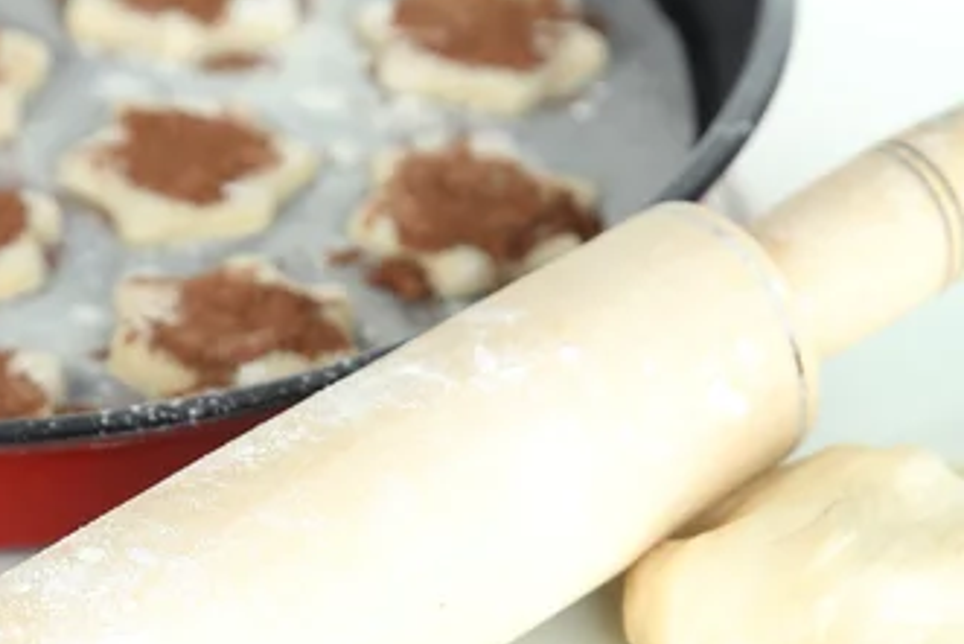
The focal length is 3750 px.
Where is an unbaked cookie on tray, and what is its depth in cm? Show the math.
Pixel: (187, 173)
Edge pixels: (59, 173), (313, 173)
Size in pixels = 313 - 59 = 254 px
Actual size: about 5.0 cm
Distance from the camera = focal length * actual size / size in pixels = 3750 * 5.0 / 254 = 73.8 cm
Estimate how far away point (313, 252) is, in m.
0.729
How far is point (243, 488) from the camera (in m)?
0.584
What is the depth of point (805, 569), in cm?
61.3
